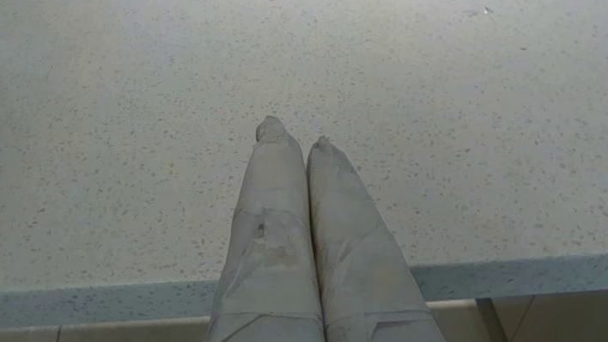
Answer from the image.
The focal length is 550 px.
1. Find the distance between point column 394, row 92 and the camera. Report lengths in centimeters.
approximately 48.2 cm
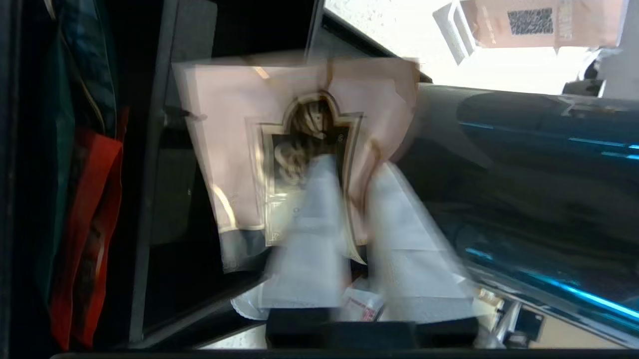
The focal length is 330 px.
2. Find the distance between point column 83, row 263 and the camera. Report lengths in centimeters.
approximately 10.6 cm
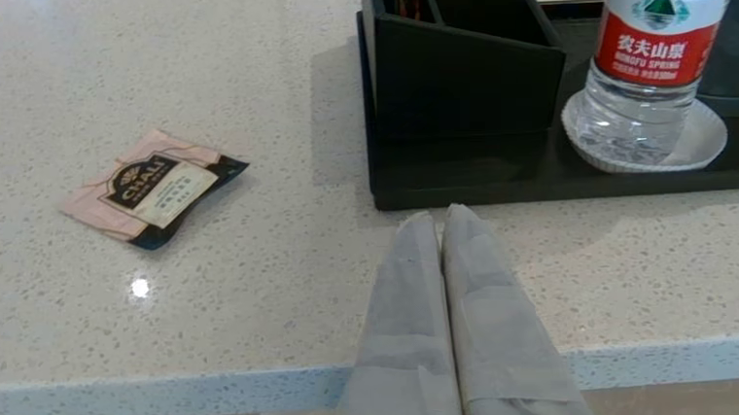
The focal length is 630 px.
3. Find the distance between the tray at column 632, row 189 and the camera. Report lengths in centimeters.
approximately 38.3 cm
